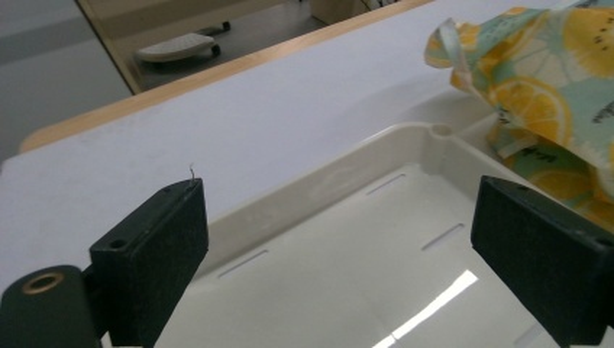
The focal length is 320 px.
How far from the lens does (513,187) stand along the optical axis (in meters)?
0.084

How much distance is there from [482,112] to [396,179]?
116mm

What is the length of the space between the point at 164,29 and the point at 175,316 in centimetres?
136.2

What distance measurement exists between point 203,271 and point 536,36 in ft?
0.788

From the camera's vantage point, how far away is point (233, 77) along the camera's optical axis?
375mm

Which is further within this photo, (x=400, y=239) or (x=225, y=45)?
(x=225, y=45)

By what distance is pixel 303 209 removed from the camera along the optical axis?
217mm

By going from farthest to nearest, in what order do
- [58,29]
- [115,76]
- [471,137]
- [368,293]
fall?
[115,76], [58,29], [471,137], [368,293]

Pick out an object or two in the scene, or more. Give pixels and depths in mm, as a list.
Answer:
- tray floor (346, 289): 183 mm
- cloth (536, 65): 174 mm

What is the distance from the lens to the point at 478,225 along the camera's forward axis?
9.2cm

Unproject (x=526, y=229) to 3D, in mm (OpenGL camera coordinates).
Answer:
(52, -13, -74)

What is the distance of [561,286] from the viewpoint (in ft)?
0.216

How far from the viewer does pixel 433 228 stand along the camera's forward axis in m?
0.203

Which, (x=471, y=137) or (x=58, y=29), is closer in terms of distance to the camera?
(x=471, y=137)

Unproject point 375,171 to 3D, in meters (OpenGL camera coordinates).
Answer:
(0.051, 0.002, -0.233)

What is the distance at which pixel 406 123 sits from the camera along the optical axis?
222mm

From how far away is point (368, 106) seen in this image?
0.304m

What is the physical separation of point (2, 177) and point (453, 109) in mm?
428
